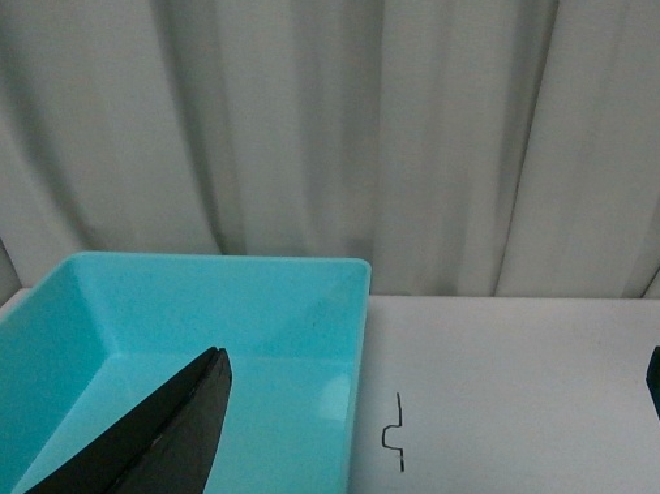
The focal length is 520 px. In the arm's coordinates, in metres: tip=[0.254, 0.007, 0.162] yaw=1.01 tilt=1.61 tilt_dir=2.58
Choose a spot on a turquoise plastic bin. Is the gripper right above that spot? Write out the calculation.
Turquoise plastic bin: pixel (111, 325)
Spot straight below the gripper: below the image
Error right in the image ≈ -0.238 m
Error up in the image ≈ 0.281 m
Image right, in the arm's axes = (cos(yaw), sin(yaw)) = (cos(1.01), sin(1.01)) = (0.532, 0.847)
Image up, in the arm's axes = (-sin(yaw), cos(yaw)) = (-0.847, 0.532)
Move = error right * image right + error up * image up = -0.238 * (0.532, 0.847) + 0.281 * (-0.847, 0.532) = (-0.365, -0.052) m
Goal = tip + move = (0.254, 0.007) + (-0.365, -0.052) = (-0.111, -0.045) m
Distance to move = sqrt((-0.365)^2 + (-0.052)^2) = 0.369 m
Lined up (within 0.02 m)? 0.369 >= 0.02, so no
